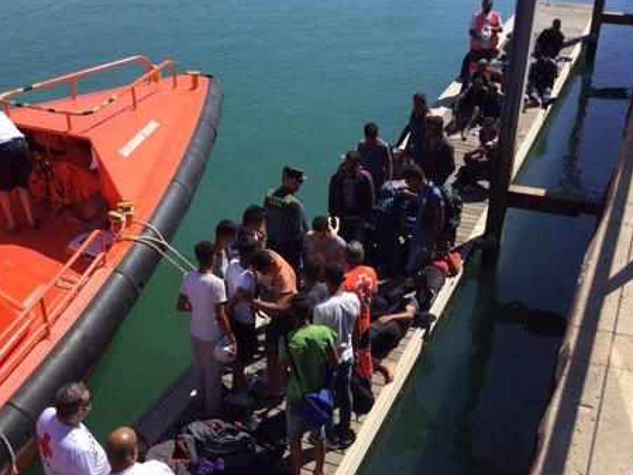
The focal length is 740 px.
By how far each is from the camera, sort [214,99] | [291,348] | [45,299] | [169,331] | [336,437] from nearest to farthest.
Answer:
[291,348]
[336,437]
[45,299]
[169,331]
[214,99]

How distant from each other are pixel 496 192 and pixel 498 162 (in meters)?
0.38

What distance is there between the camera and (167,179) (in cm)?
899

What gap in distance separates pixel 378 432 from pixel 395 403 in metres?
0.74

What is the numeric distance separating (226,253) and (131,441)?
2.89m

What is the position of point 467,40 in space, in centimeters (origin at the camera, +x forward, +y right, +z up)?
(2259, 444, 582)

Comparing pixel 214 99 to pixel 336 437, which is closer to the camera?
pixel 336 437

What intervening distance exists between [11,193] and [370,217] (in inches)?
159

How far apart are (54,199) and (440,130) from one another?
4.53 metres

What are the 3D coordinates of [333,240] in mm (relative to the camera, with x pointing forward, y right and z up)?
(6549, 146, -26)

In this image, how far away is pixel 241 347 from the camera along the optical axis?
20.2 feet

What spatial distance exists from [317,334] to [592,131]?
43.4 feet

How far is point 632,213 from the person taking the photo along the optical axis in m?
6.71

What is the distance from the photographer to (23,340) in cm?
639

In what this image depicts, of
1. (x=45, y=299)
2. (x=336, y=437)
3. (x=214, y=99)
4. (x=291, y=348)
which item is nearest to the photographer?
(x=291, y=348)

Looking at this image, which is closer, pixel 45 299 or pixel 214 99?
pixel 45 299

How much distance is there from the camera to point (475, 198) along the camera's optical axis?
34.5ft

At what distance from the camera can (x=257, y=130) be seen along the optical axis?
15.9 meters

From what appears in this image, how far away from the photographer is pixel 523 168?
14033mm

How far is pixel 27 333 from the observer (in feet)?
21.2

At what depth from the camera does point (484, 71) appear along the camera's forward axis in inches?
498

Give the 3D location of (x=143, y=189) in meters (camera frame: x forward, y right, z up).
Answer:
(8.60, -2.02, 0.56)
